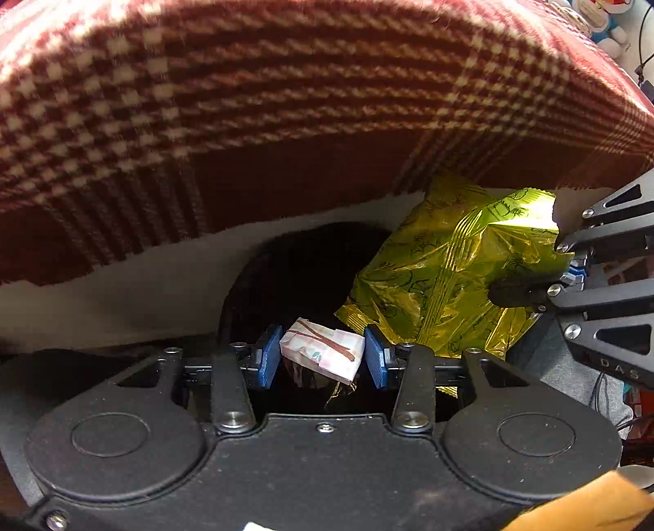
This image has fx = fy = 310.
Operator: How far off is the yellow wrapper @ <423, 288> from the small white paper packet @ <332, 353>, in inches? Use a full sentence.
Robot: The actual distance between the small white paper packet @ <332, 353> and the yellow wrapper @ <423, 288> is close to 2.4 inches.
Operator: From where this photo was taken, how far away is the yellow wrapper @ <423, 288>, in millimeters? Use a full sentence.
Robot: The camera is separated from the yellow wrapper @ <423, 288> by 161 millimeters.
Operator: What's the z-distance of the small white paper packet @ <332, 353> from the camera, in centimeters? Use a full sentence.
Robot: The small white paper packet @ <332, 353> has a depth from the camera of 14.0 centimeters.
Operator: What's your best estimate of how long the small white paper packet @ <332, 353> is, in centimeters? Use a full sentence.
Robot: Judging from the image, the small white paper packet @ <332, 353> is about 4.0 centimeters long.
